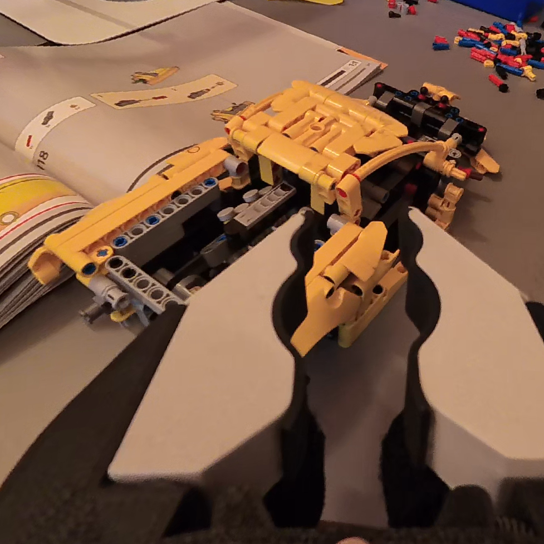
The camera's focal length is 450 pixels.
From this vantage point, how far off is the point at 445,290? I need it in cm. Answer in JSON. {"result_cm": 9}
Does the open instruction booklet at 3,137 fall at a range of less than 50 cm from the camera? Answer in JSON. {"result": true}
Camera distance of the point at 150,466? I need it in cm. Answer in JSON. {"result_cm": 7}
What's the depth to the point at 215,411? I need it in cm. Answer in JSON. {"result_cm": 8}
